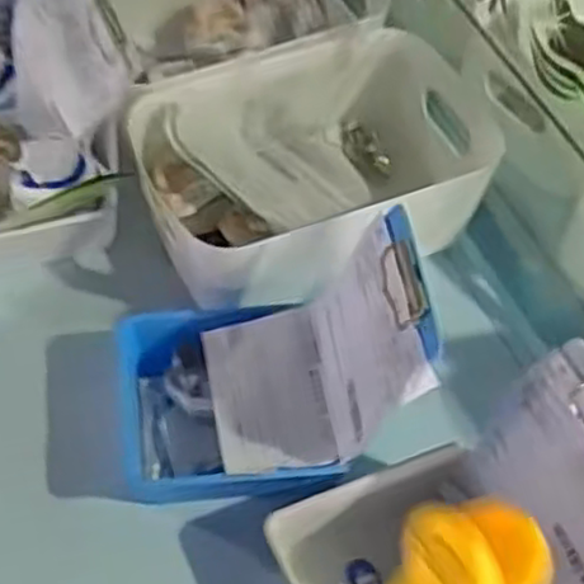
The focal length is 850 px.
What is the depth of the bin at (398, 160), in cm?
75.8
